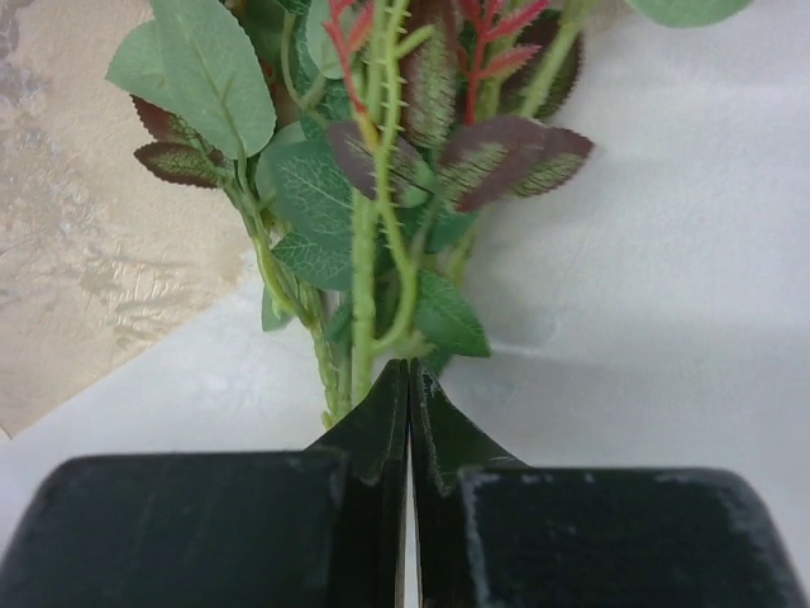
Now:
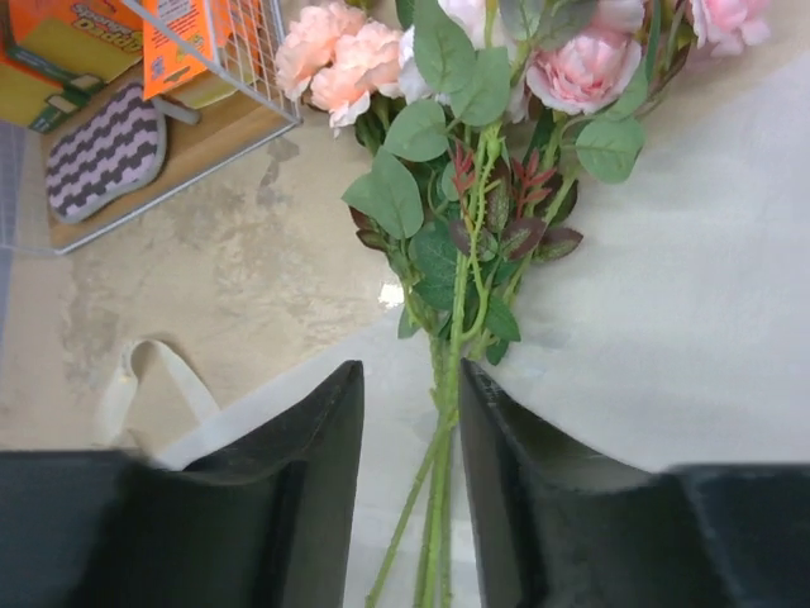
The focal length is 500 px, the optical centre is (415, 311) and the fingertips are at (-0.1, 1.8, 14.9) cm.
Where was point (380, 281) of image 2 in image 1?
[220, 230]
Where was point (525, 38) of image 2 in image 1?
out of view
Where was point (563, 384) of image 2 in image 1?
[543, 410]
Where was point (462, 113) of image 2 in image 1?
out of view
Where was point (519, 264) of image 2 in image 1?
[478, 213]
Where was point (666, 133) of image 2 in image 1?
out of view
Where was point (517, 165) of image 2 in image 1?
out of view
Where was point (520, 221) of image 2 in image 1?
[479, 124]
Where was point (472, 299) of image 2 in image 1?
[387, 275]
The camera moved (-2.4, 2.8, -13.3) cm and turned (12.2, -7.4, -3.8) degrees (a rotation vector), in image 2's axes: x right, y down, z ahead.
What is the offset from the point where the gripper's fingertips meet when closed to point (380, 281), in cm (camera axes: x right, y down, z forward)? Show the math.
In image 1: (220, 230)
Lens distortion: small
Without the rotation = (220, 230) rotated by (-12.2, 7.4, 3.8) degrees = (295, 328)
Shift in x = 295 - 380 = -85 px
Pixels from centre = 295 - 415 = -120 px
Depth = (focal length * move right - pixels from centre * move ahead) / shift = (500 * (-2.4) - (-120) * (-13.3)) / (-85) = (-1200 - 1596) / (-85) = -2796 / (-85) = 32.9 cm
Right of the camera = (x - centre x) * depth / focal length = (380 - 415) * 32.9 / 500 = -2.3 cm
Down from the camera = (y - centre y) * depth / focal length = (281 - 311) * 32.9 / 500 = -2.0 cm
Offset = (right, down, depth) - fingertips = (-2.3, -2.0, 32.9) - (-0.1, 1.8, 14.9) = (-2.2, -3.8, 18.0) cm
Between the fingers? no
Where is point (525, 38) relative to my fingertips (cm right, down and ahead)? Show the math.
In image 1: out of view, so can't triangulate
Depth by eye ≈ 21.4 cm
Right of the camera = (x - centre x) * depth / focal length = (525 - 415) * 21.4 / 500 = 4.7 cm
Down from the camera = (y - centre y) * depth / focal length = (38 - 311) * 21.4 / 500 = -11.7 cm
Offset = (right, down, depth) - fingertips = (4.7, -11.7, 21.4) - (-0.1, 1.8, 14.9) = (4.8, -13.5, 6.5) cm
Between the fingers? no
